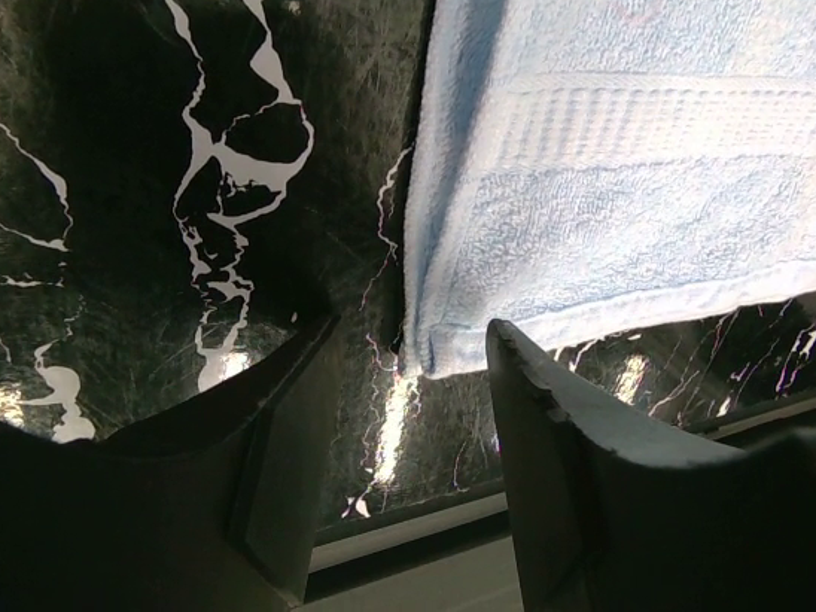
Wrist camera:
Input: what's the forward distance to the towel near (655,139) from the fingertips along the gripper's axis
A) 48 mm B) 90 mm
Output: A) 48 mm
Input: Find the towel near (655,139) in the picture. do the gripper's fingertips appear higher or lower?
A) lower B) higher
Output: A) lower
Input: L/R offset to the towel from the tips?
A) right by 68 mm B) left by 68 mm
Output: A) right by 68 mm
